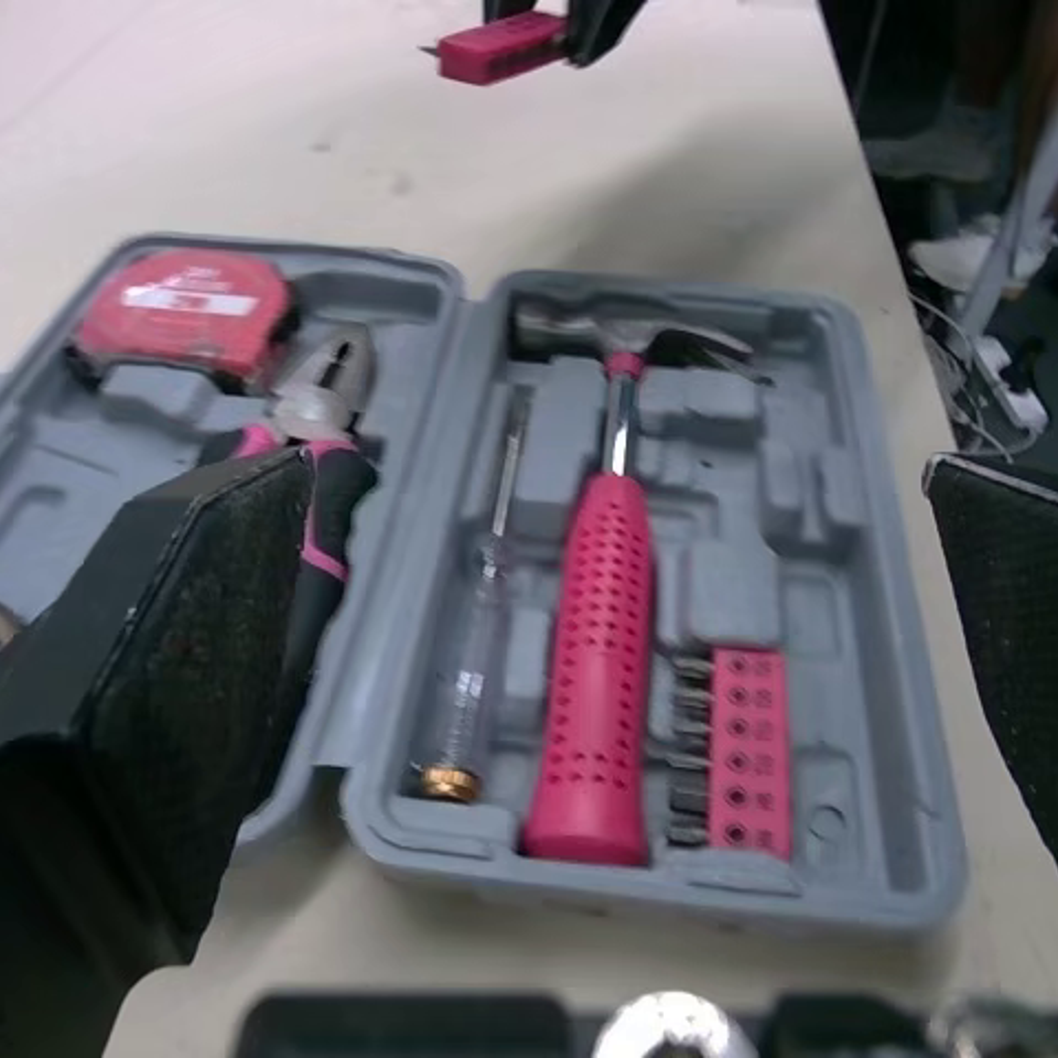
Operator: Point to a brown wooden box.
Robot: not found
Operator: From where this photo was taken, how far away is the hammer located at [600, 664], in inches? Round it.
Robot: approximately 7 inches
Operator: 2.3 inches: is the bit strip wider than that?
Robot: no
